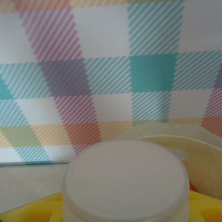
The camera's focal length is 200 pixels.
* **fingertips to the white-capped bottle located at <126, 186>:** 35 mm.
